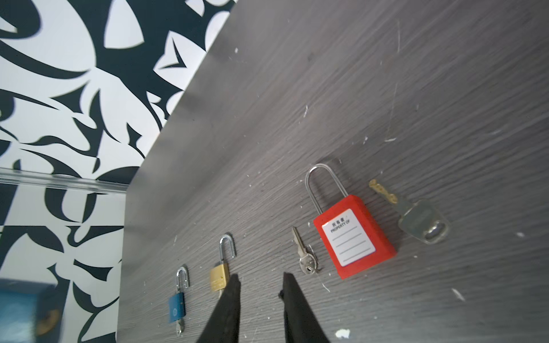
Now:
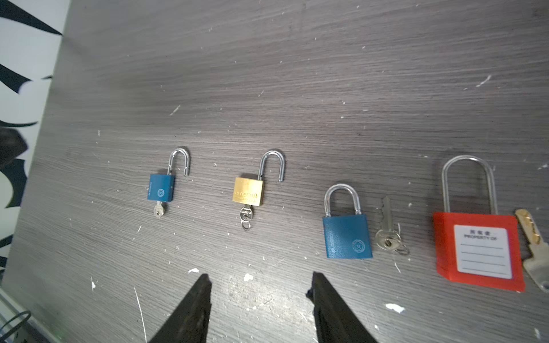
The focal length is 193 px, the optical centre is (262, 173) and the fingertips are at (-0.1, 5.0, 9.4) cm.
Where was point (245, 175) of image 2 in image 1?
[216, 265]
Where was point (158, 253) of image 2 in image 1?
out of view
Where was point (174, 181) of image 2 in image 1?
[183, 297]
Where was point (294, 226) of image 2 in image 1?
[253, 291]
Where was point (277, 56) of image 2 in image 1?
[210, 169]
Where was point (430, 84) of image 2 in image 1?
[282, 132]
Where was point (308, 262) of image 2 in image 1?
[271, 321]
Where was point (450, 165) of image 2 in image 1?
[308, 179]
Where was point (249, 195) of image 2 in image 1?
[218, 281]
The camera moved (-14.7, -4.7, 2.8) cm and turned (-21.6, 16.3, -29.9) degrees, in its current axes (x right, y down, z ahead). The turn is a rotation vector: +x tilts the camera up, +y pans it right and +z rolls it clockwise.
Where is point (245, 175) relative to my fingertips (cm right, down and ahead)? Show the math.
Same point in image 1: (216, 265)
Lens distortion: small
With the camera's turn undone = (216, 265) rotated by (21.6, -16.3, 29.9) degrees = (135, 145)
Shift in x = 135 - 245 = -110 px
Pixels from centre = 135 - 262 = -127 px
Depth = (focal length * move right - pixels from centre * move ahead) / shift = (193 * (-14.7) - (-127) * 2.8) / (-110) = (-2837.1 - (-355.6)) / (-110) = -2481.5 / (-110) = 22.6 cm
Right of the camera = (x - centre x) * depth / focal length = (245 - 262) * 22.6 / 193 = -2.0 cm
Down from the camera = (y - centre y) * depth / focal length = (175 - 173) * 22.6 / 193 = 0.2 cm
Offset = (right, down, depth) - fingertips = (-2.0, 0.2, 22.6) - (-0.1, 5.0, 9.4) = (-1.9, -4.8, 13.2) cm
Between the fingers? no
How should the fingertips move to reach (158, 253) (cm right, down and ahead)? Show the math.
Same point in image 1: out of view, so can't triangulate
Depth ~ 26.6 cm
Right of the camera ~ -14.3 cm
Down from the camera ~ 10.3 cm
Offset = (right, down, depth) - fingertips = (-14.3, 10.3, 26.6) - (-0.1, 5.0, 9.4) = (-14.2, 5.3, 17.2) cm
Between the fingers? no
